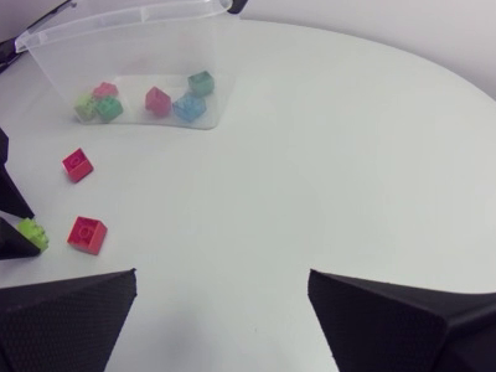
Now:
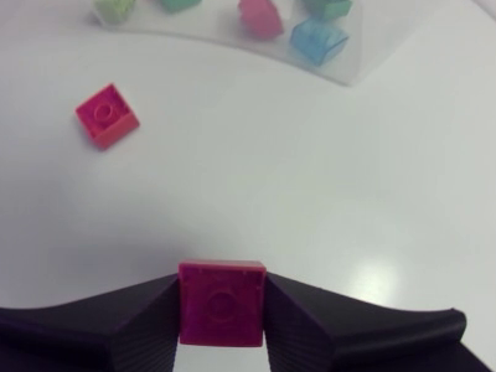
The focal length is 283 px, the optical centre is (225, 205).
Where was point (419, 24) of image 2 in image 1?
[286, 75]
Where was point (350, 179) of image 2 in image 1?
[205, 177]
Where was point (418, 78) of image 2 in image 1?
[271, 111]
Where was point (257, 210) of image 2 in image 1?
[148, 199]
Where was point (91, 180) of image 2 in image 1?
[69, 197]
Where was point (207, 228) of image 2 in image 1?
[122, 211]
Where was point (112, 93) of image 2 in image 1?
[82, 153]
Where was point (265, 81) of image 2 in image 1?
[161, 138]
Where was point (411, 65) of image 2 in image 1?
[267, 104]
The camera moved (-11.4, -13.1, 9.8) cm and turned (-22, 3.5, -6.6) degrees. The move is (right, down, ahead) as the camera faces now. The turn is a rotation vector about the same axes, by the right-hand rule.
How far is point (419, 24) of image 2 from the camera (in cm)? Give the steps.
Match in image 1: (286, 75)
Lens distortion: too large to triangulate
Depth ≈ 21.4 cm
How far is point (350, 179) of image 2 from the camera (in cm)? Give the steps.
Match in image 1: (205, 177)
Lens distortion: too large to triangulate
Depth ≈ 17.7 cm
